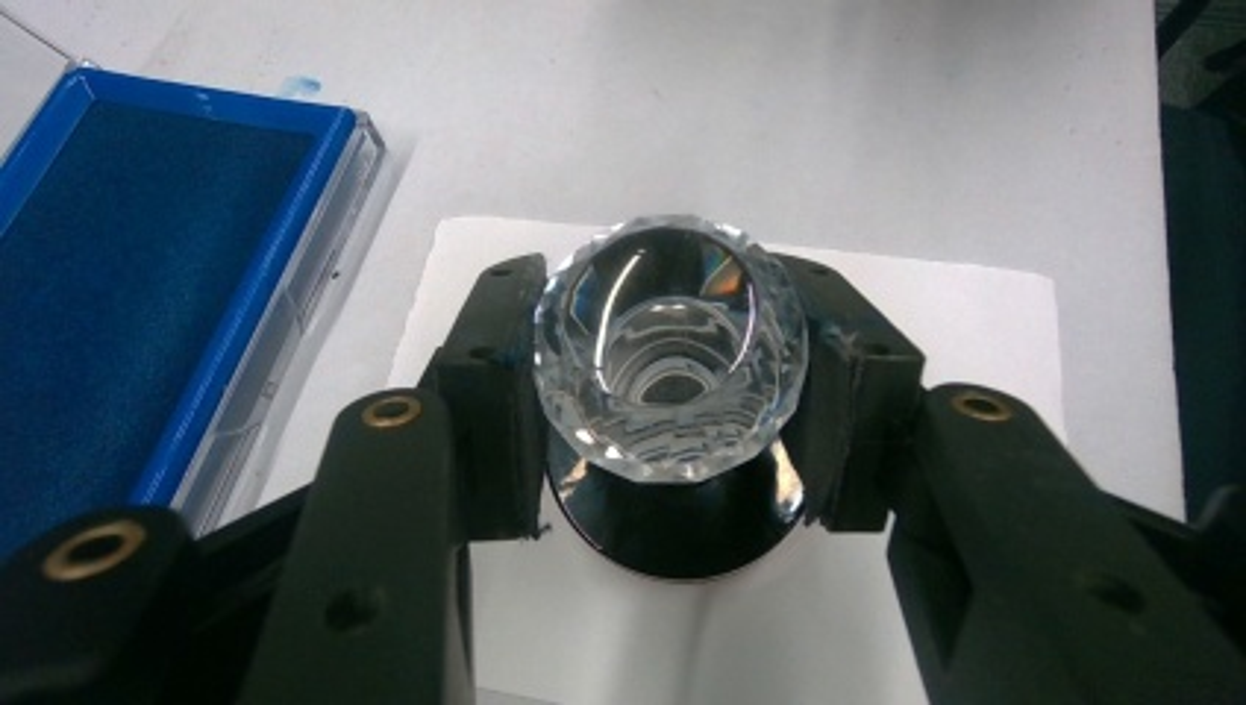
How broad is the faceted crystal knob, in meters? 0.039
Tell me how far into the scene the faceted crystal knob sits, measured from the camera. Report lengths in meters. 0.102
